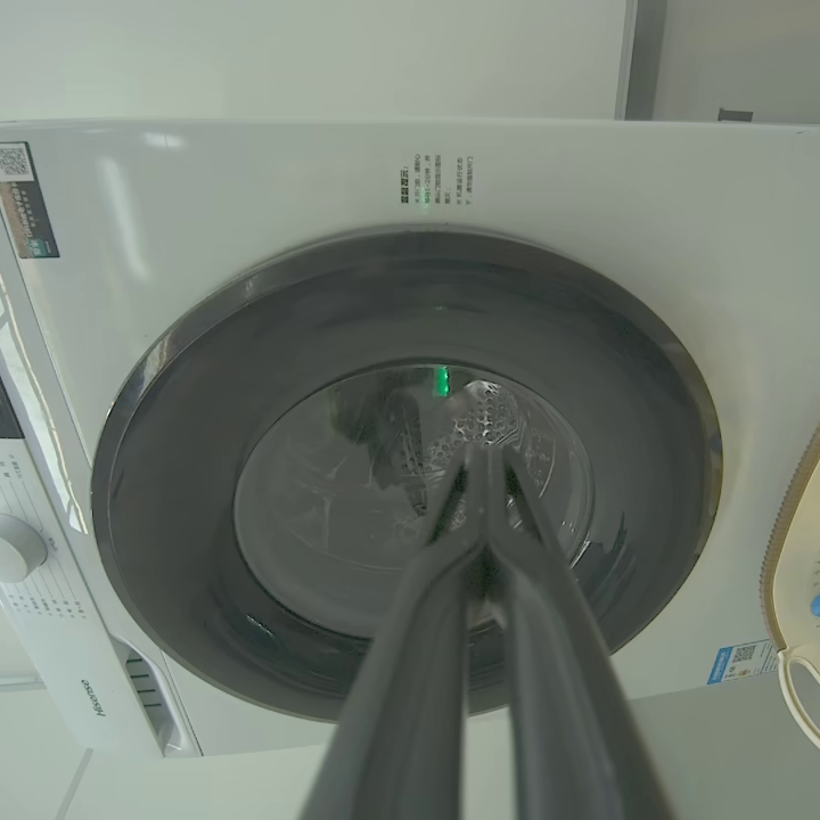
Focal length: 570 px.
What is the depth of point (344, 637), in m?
0.48
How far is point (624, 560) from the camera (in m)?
0.45
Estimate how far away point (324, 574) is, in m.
0.47
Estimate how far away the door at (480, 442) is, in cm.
36.2
